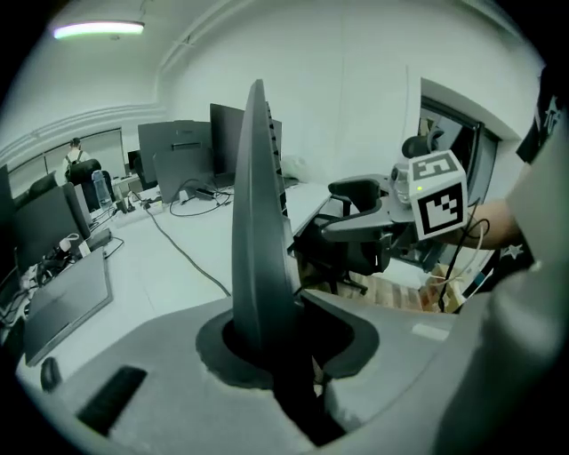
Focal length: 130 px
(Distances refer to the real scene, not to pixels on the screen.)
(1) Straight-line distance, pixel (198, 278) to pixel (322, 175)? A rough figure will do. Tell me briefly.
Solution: Close to 1.18 metres.
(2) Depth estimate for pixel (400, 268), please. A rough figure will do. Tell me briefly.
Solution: 1.21 metres or so.
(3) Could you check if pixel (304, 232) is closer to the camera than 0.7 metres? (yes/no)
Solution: no
